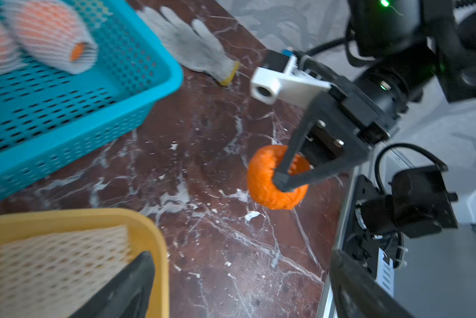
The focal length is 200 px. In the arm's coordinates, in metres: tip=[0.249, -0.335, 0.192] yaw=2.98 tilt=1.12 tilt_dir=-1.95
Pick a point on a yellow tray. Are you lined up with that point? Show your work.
Yellow tray: pixel (11, 229)
Spot straight below the gripper: (179, 281)
Error right in the image ≈ -0.147 m
Error up in the image ≈ 0.029 m
Image right, in the arm's axes = (cos(yaw), sin(yaw)) = (cos(2.98), sin(2.98)) = (-0.987, 0.161)
Image up, in the arm's axes = (-sin(yaw), cos(yaw)) = (-0.161, -0.987)
Move = error right × image right + error up × image up = -0.147 × (-0.987, 0.161) + 0.029 × (-0.161, -0.987) = (0.140, -0.052) m
Target = tip + move = (0.249, -0.335) + (0.140, -0.052) = (0.389, -0.387) m
Distance to move = √(0.140² + (-0.052)²) = 0.149 m
Lined up (within 0.02 m)? 0.149 ≥ 0.02, so no
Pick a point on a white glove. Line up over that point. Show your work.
White glove: pixel (195, 48)
Spot straight below the gripper: (179, 281)
Error right in the image ≈ -0.037 m, after correcting for the viewing angle (in raw pixels, the point is right of the landing spot)
Error up in the image ≈ 0.392 m
Image right, in the arm's axes = (cos(yaw), sin(yaw)) = (cos(2.98), sin(2.98)) = (-0.987, 0.161)
Image up, in the arm's axes = (-sin(yaw), cos(yaw)) = (-0.161, -0.987)
Move = error right × image right + error up × image up = -0.037 × (-0.987, 0.161) + 0.392 × (-0.161, -0.987) = (-0.027, -0.393) m
Target = tip + move = (0.249, -0.335) + (-0.027, -0.393) = (0.222, -0.728) m
Distance to move = √((-0.027)² + (-0.393)²) = 0.394 m
Lined up before the move (within 0.02 m)? 0.394 ≥ 0.02, so no
